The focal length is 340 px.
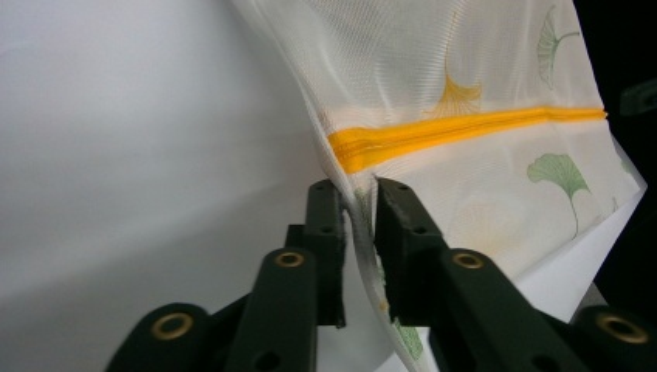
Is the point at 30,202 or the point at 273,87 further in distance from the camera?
the point at 273,87

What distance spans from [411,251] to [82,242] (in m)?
0.097

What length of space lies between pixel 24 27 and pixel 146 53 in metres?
0.038

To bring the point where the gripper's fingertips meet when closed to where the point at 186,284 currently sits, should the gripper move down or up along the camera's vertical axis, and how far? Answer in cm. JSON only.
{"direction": "down", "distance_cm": 2.5}

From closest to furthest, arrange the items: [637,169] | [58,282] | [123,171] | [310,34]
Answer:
[58,282] → [123,171] → [310,34] → [637,169]

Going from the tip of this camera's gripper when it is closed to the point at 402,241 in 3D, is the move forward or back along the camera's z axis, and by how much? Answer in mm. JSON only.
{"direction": "back", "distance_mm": 35}

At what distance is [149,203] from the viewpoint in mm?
116

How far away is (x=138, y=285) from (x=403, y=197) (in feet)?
0.281

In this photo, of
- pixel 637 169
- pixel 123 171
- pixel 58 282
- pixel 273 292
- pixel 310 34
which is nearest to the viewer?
pixel 273 292

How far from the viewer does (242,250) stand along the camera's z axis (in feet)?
0.410

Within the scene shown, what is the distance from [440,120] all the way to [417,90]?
0.074ft

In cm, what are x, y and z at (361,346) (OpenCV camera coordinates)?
(1.3, 6.3, 13.2)

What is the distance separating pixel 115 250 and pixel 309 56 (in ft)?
0.343

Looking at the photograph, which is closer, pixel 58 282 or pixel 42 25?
pixel 58 282

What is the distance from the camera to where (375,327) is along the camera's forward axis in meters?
0.133

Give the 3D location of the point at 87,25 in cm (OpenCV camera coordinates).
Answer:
(-9.5, -6.3, 13.2)

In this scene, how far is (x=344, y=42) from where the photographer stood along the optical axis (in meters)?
0.159

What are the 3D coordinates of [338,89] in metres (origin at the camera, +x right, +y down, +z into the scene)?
(0.004, -0.044, 0.154)

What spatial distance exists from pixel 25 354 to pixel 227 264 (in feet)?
0.183

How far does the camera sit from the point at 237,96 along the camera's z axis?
0.502 feet

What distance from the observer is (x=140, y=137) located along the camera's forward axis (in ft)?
0.407

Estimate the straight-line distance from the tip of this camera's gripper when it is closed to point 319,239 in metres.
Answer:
0.037

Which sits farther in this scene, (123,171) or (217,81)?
(217,81)

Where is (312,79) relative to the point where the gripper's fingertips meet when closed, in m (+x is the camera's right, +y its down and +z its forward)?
(-0.017, -0.053, 0.030)

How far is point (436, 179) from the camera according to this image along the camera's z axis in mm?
182

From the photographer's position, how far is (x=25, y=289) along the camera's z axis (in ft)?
0.300

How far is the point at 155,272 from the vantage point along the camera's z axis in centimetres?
10.8
